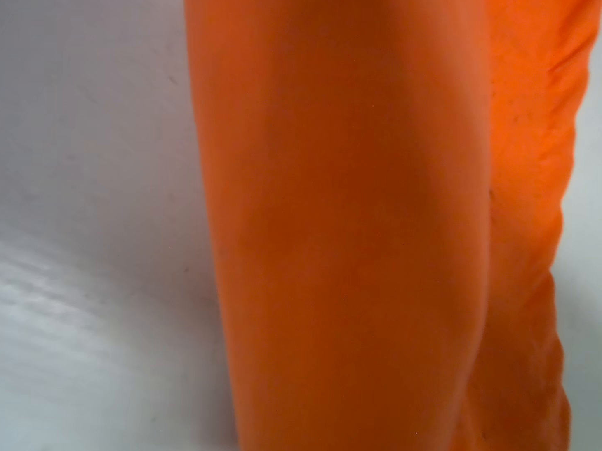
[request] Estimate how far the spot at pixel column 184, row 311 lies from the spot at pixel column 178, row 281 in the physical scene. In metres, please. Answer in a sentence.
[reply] The distance separating the spot at pixel column 178, row 281 and the spot at pixel column 184, row 311 is roughly 0.010 m.
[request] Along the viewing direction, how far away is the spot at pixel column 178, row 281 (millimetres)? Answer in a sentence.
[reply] The camera sees the spot at pixel column 178, row 281 at a depth of 96 mm.
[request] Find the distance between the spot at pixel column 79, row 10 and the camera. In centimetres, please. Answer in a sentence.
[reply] The spot at pixel column 79, row 10 lies at roughly 8.1 cm from the camera.
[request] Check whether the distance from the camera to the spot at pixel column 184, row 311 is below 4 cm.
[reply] nope
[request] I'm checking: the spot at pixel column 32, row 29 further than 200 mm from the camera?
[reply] nope
